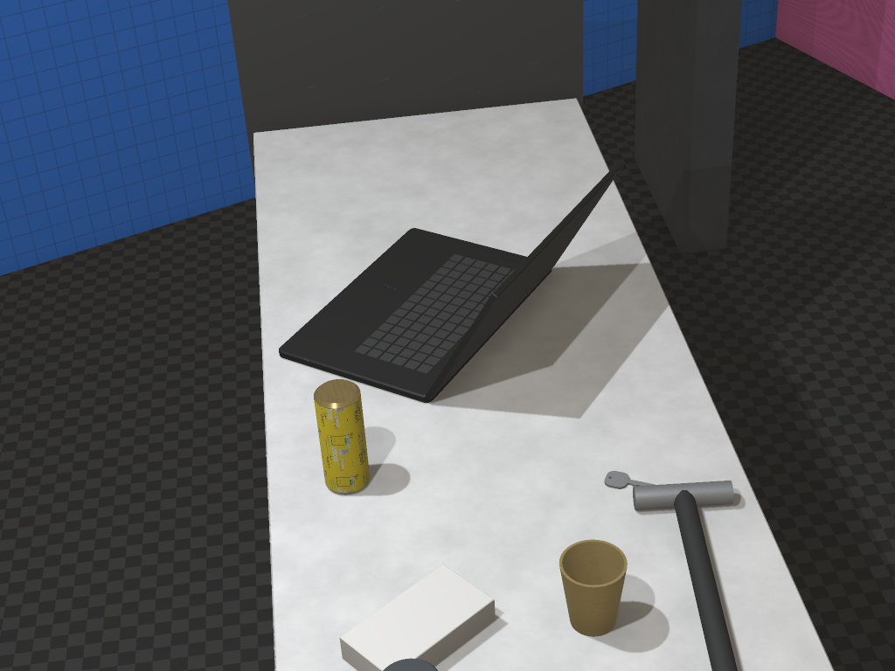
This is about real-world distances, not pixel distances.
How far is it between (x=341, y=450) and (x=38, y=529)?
1.60 m

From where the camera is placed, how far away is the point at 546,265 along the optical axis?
1.97 meters

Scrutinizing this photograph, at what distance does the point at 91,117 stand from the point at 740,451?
1.86 m

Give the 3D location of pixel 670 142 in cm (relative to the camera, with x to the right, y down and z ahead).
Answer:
(56.8, -49.0, 377.3)

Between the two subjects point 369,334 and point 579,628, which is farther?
point 369,334

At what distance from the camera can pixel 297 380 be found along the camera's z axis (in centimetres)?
191.6

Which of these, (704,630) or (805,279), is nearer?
(704,630)

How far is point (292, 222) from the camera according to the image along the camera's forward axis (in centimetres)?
224.4

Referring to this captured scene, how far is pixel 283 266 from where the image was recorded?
2.14m

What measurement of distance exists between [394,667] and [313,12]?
4.453 ft

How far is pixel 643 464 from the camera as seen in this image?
1743 millimetres

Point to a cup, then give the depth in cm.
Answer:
[593,570], 154.1 cm

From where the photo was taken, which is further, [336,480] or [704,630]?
[336,480]

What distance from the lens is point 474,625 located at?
152.5 cm

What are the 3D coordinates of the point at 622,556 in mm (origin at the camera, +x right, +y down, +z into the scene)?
(178, 224, 1505)

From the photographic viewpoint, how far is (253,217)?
4085 millimetres

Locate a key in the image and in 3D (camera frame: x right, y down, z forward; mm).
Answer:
[621,480], at (202, 168, 1716)

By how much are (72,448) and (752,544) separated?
2.04 m

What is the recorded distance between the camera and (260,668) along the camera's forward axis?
2737 millimetres
